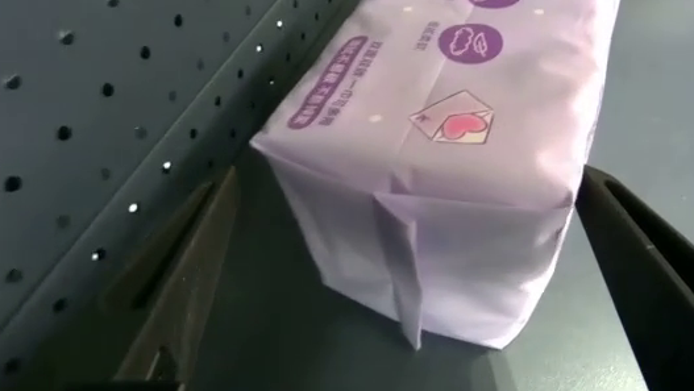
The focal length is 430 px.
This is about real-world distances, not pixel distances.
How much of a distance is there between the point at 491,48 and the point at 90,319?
0.411ft

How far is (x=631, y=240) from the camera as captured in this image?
9.2 centimetres

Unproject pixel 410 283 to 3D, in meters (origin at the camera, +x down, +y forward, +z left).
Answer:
(0.029, 0.141, -0.021)

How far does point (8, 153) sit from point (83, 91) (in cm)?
3.4

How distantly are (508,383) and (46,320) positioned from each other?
0.182 metres

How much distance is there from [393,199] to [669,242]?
0.063 m

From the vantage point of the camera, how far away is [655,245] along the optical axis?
0.302ft

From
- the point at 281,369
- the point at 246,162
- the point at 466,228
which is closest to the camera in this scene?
the point at 466,228

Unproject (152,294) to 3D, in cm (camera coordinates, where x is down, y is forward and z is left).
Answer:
(1.9, 8.8, 3.8)

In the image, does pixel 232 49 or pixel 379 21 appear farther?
pixel 232 49

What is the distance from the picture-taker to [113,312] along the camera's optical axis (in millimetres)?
80

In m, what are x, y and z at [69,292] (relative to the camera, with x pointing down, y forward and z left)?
(0.040, 0.183, 0.112)

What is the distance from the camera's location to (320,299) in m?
0.203

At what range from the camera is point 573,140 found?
107 millimetres

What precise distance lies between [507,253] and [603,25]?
0.264 feet

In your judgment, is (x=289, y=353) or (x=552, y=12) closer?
(x=552, y=12)

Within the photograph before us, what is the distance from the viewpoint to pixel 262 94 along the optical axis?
26.7cm

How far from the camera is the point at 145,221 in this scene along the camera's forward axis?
208 mm

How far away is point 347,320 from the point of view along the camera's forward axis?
194 mm

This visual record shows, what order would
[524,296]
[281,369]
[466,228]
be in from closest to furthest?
1. [466,228]
2. [524,296]
3. [281,369]

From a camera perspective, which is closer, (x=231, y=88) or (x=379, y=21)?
(x=379, y=21)

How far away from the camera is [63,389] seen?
0.221 feet

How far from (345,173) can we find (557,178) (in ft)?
0.173
